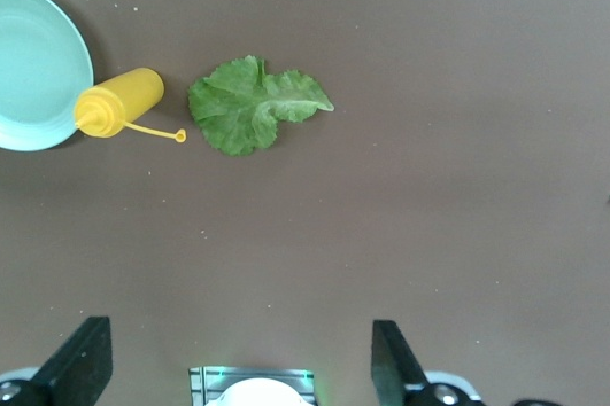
Would moving the gripper right in the camera's view bring it closer to the yellow squeeze bottle at (107, 108)?
Answer: no
If a spotlight sweeping sideways lit the yellow squeeze bottle at (107, 108) first and then the lettuce at (238, 103), which way was it moving, right or left?
Answer: right
